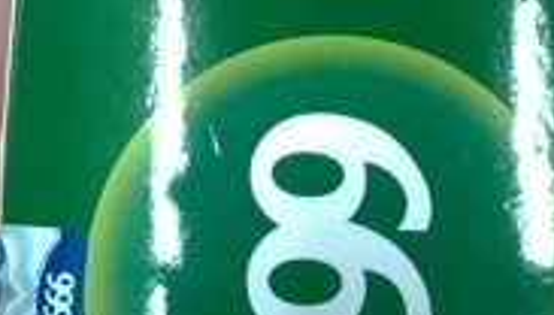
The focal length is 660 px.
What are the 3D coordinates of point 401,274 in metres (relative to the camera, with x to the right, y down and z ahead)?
(0.014, 0.013, 0.074)

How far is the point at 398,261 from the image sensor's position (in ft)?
0.242

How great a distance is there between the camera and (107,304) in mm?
72

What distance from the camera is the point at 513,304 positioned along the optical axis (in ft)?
0.242

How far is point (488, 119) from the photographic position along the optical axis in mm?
77

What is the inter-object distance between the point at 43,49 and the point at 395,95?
41mm

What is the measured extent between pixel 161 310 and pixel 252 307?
1.0 cm

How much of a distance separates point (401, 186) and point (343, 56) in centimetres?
1.6

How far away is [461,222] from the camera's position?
0.246ft

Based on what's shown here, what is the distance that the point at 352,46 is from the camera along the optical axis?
0.254 ft

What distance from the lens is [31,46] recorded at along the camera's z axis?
0.248ft

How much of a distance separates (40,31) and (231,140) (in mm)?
26

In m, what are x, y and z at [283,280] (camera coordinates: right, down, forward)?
(0.001, 0.014, 0.073)

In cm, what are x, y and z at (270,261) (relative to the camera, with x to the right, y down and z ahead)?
(-0.1, 1.2, 7.3)

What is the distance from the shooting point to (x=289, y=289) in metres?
0.073

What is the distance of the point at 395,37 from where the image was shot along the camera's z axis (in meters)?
0.078

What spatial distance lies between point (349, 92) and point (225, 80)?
0.047ft

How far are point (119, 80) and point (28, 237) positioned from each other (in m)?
0.021
